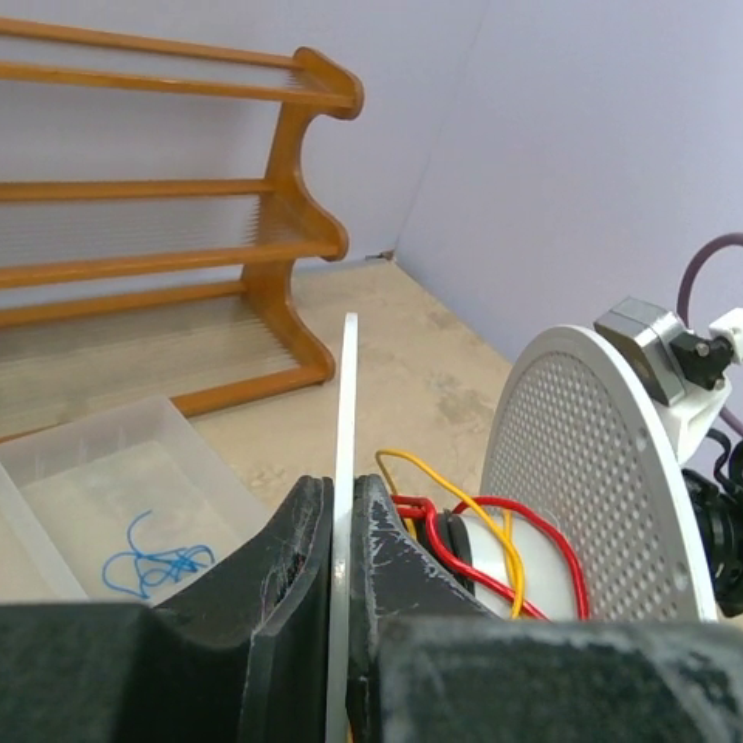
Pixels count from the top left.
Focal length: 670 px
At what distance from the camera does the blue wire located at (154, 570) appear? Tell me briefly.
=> The blue wire located at (154, 570) lies at roughly 508 millimeters from the camera.
